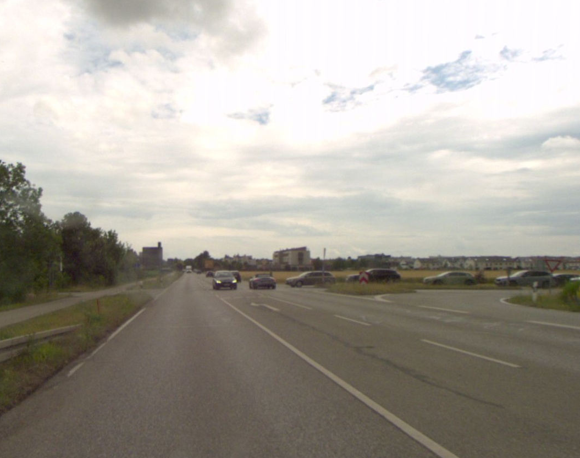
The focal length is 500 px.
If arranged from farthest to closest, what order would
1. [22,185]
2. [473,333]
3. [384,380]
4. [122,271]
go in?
[122,271], [22,185], [473,333], [384,380]

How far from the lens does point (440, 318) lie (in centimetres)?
1631

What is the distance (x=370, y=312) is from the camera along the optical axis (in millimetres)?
18437

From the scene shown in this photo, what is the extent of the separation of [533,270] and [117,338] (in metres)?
45.3

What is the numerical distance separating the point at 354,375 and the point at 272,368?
1390mm

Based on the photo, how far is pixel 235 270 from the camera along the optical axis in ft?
213

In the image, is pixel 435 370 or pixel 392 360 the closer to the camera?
pixel 435 370

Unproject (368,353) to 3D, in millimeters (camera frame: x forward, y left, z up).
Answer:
(9917, -1405, -2405)

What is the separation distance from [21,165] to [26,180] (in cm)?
126

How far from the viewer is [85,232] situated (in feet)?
165

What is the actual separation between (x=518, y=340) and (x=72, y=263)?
1852 inches

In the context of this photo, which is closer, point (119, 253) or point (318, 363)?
point (318, 363)

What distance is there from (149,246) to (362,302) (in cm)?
4483

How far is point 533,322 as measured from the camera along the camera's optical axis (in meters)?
15.1

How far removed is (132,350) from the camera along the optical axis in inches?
404

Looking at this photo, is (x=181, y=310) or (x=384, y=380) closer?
(x=384, y=380)

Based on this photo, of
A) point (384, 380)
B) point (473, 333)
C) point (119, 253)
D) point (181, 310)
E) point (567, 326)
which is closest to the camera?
point (384, 380)

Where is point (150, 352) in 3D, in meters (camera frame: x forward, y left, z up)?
(9.88, 2.94, -2.57)

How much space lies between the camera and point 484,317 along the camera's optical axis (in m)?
16.5

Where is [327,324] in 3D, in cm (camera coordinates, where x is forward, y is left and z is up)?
(1498, -98, -282)

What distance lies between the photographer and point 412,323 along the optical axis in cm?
1515

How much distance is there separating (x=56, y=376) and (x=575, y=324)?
13.4 m

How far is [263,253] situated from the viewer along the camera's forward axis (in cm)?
6724
